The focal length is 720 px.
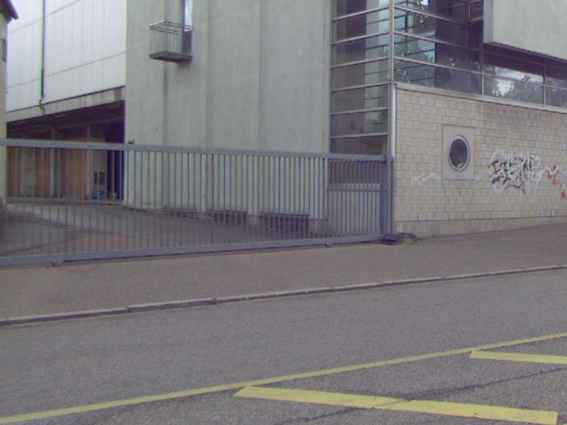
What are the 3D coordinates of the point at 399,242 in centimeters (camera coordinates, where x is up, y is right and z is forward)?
(-64, 255, 1557)

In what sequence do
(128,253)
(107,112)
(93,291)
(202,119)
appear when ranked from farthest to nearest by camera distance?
(107,112), (202,119), (128,253), (93,291)

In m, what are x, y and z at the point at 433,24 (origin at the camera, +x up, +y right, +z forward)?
(4.97, 4.13, 19.37)

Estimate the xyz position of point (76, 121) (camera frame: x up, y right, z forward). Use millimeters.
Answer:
(5150, -11831, 44166)

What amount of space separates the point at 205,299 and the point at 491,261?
214 inches

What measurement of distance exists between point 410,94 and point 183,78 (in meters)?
9.99

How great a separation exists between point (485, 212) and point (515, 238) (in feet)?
12.8

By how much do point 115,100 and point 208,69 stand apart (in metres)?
12.1

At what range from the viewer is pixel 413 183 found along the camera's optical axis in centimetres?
1786

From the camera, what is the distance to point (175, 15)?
25.6 m

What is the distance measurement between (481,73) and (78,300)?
13582 millimetres

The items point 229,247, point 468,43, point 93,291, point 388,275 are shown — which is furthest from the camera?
point 468,43

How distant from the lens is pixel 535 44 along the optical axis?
19.0 metres

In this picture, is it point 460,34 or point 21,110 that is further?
point 21,110

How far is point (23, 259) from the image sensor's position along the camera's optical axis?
1278 cm

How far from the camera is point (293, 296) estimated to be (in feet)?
31.2

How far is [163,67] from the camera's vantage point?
86.4ft

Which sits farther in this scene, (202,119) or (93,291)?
(202,119)

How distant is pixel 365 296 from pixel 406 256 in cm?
425

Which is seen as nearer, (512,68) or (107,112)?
(512,68)

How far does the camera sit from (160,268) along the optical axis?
38.6 ft

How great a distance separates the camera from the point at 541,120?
2117 centimetres

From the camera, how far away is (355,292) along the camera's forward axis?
954 centimetres
